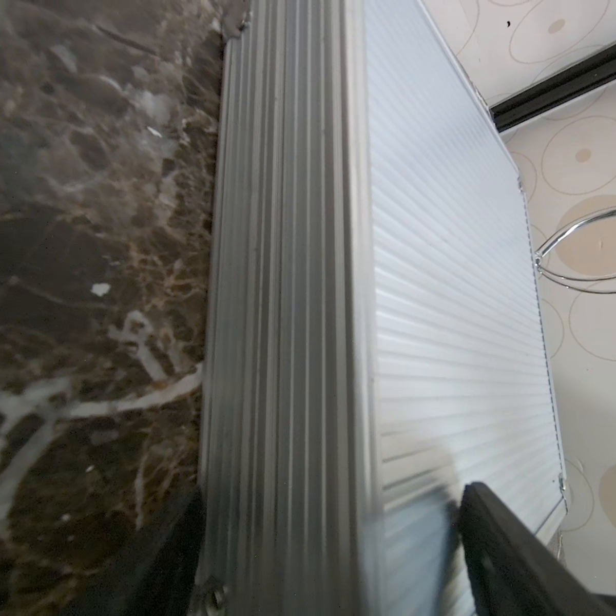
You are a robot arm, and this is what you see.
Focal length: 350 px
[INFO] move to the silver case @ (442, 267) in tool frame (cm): right 3.8, up 4.7, forward 4.5
